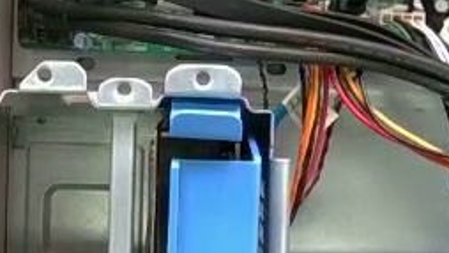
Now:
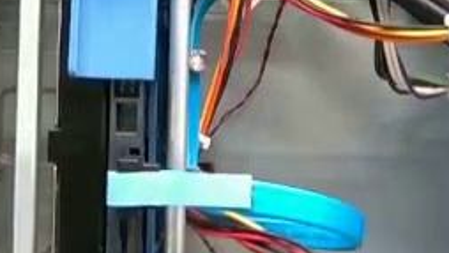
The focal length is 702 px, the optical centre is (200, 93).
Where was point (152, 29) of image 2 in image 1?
[255, 221]
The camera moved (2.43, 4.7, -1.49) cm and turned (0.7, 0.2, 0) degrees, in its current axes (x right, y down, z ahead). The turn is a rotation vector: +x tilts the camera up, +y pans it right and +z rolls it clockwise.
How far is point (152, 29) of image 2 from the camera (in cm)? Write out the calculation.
Match in image 1: (255, 221)
Lens distortion: small
Corrected for the turn = (255, 221) rotated by (-0.7, -0.2, 0) degrees = (253, 230)
Disparity in y = 230 - 29 = 201 px
Pixels from centre = 230 - 93 = 137 px
Depth = (focal length * move down - pixels from centre * move ahead) / disparity = (702 * 4.7 - 137 * (-1.49)) / 201 = (3299.4 - (-204.13)) / 201 = 3503.53 / 201 = 17.4 cm
